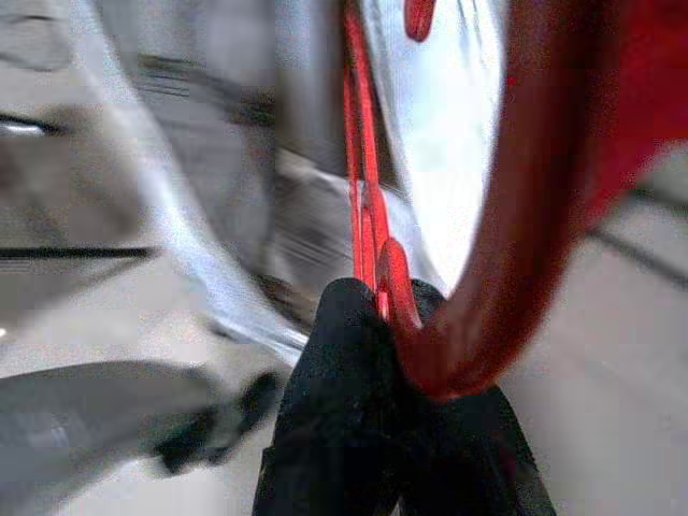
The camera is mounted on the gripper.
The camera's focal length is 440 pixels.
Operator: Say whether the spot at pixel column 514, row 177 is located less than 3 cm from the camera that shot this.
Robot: nope
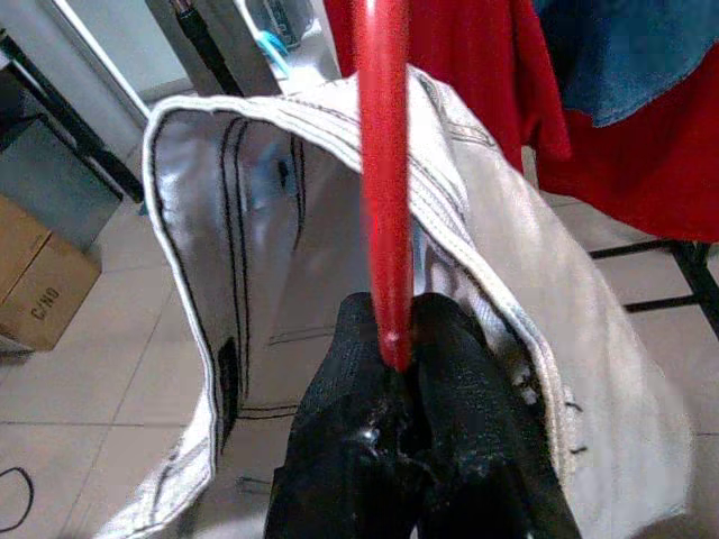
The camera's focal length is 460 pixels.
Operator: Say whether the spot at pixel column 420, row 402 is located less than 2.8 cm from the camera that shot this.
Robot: nope
